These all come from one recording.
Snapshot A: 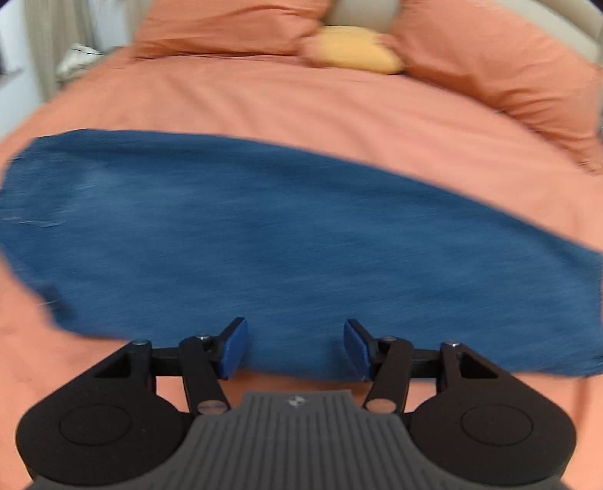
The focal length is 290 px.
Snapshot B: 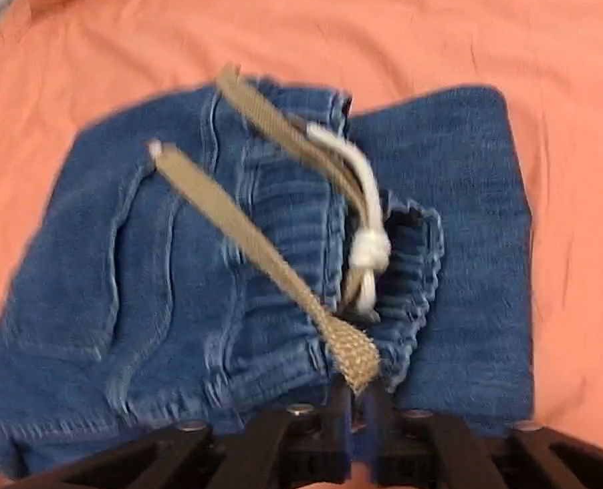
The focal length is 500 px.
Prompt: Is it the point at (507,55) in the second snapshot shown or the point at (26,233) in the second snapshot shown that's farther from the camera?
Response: The point at (26,233) in the second snapshot shown.

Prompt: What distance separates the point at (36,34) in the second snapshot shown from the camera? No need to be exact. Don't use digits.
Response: Eight hundred thirty millimetres.

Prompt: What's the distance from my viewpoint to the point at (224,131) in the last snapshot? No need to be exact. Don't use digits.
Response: Two hundred seventy-three millimetres.

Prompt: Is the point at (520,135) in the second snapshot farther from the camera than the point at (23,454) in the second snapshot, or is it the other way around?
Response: The point at (520,135) in the second snapshot.

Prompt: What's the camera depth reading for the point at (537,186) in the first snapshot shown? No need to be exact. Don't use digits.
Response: Two hundred eighty-eight millimetres.

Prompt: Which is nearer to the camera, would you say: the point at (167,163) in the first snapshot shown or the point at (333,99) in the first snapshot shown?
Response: The point at (167,163) in the first snapshot shown.

